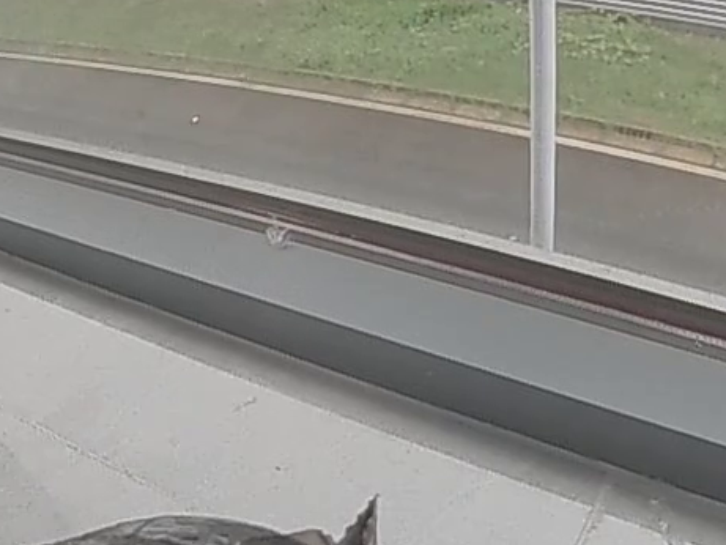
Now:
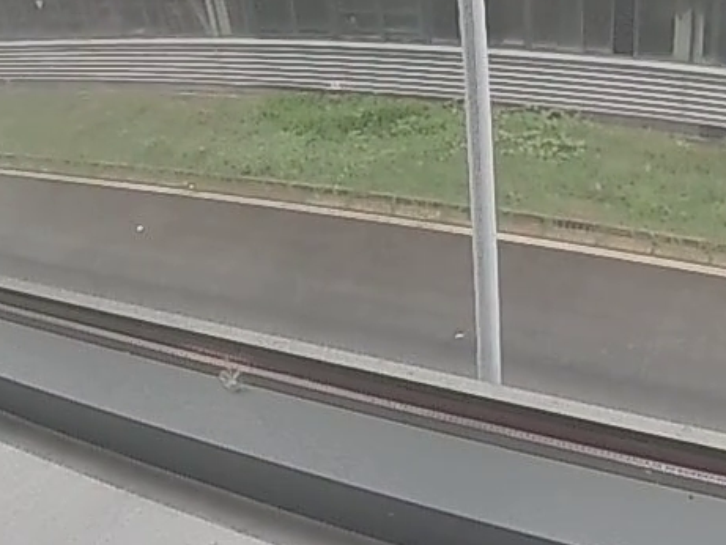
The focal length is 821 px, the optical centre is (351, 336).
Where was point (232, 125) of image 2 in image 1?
[293, 8]
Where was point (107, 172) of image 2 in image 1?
[166, 54]
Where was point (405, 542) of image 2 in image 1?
[449, 426]
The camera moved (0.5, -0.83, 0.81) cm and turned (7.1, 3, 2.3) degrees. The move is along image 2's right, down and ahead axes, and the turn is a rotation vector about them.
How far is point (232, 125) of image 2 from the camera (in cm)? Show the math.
Same point in image 1: (293, 8)
Lens distortion: too large to triangulate
Depth by eye ≈ 46.2 cm
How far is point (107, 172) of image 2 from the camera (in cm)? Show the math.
Same point in image 1: (166, 54)
Lens distortion: too large to triangulate
Depth by eye ≈ 53.3 cm
